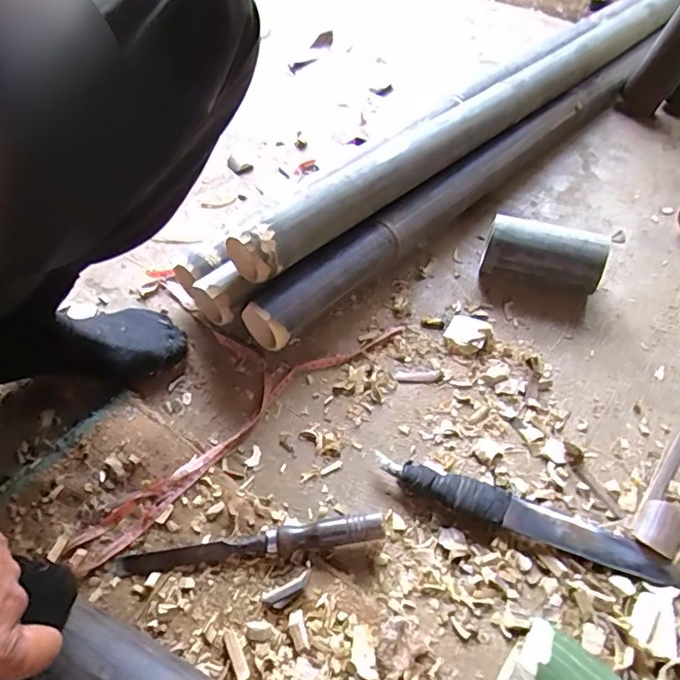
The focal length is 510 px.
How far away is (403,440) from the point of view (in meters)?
0.547

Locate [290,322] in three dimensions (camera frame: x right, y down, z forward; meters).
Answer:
(-0.055, -0.019, 0.558)

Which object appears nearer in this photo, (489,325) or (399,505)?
(399,505)

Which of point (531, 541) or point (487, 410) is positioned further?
point (487, 410)

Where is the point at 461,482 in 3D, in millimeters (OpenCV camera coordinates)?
(120, 140, 501)

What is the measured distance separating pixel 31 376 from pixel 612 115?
3.296 feet

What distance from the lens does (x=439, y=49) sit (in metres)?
1.073

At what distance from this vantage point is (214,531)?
48.4 centimetres

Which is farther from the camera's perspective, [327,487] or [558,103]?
[558,103]

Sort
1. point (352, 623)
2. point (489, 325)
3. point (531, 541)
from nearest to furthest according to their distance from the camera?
point (352, 623) < point (531, 541) < point (489, 325)

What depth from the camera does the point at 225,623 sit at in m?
0.437

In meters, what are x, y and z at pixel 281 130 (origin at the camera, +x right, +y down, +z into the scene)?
(-0.103, -0.365, 0.892)

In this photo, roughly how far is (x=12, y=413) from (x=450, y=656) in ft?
1.665

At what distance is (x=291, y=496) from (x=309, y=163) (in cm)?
53.6

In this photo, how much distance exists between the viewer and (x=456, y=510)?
19.27 inches

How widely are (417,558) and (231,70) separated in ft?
1.490

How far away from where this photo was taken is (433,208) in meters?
0.684

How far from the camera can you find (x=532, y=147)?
0.808 m

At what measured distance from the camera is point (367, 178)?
0.595 m

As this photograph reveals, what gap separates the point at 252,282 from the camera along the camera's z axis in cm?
56.0

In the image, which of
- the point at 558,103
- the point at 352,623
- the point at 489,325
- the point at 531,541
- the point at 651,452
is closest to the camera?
the point at 352,623

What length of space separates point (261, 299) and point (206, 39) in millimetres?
255

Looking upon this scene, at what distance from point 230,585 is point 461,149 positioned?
0.592 m
